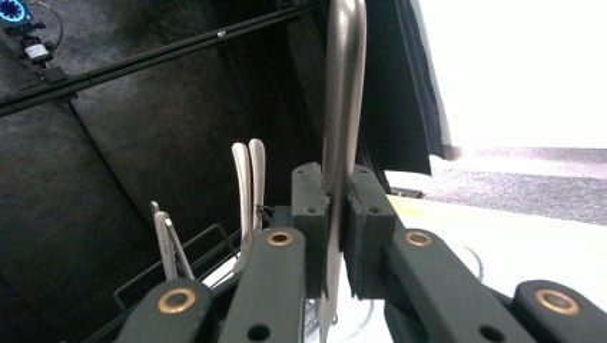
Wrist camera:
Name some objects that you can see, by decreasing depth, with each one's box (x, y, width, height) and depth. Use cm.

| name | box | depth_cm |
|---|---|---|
| black metal rail | [0, 0, 318, 117] | 82.3 |
| silver cutlery handle | [249, 139, 17, 94] | 36.7 |
| silver cutlery handle | [153, 212, 25, 68] | 27.5 |
| silver cutlery handle | [318, 0, 48, 343] | 8.8 |

